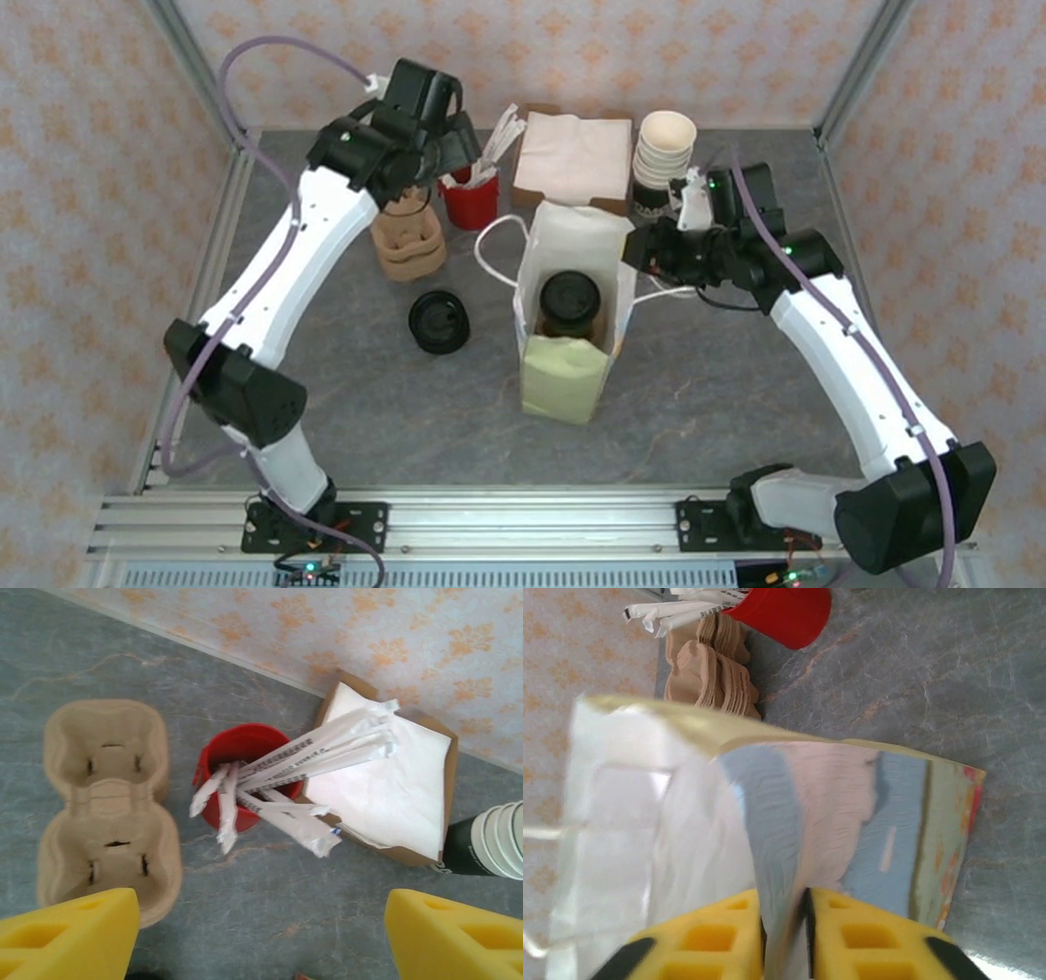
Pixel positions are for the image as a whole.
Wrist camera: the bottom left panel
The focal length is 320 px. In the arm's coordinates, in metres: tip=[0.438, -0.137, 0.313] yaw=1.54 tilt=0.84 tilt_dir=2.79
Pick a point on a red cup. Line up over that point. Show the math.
Red cup: at (237, 747)
Where the gripper would land: (178, 898)
Gap right in the picture ≈ 0.049 m
Gap up in the picture ≈ 0.163 m
Picture right, in the arm's axes = (cos(yaw), sin(yaw)) = (cos(1.54), sin(1.54)) = (0.031, 1.000)
Picture up, in the arm's axes = (-sin(yaw), cos(yaw)) = (-1.000, 0.031)
Move = gap right × picture right + gap up × picture up = 0.049 × (0.031, 1.000) + 0.163 × (-1.000, 0.031) = (-0.161, 0.054) m
New position = tip + move = (0.438, -0.137) + (-0.161, 0.054) = (0.277, -0.083) m
Distance to move = √((-0.161)² + 0.054²) = 0.170 m
Lined up before the move (within 0.02 m)? 0.170 ≥ 0.02, so no
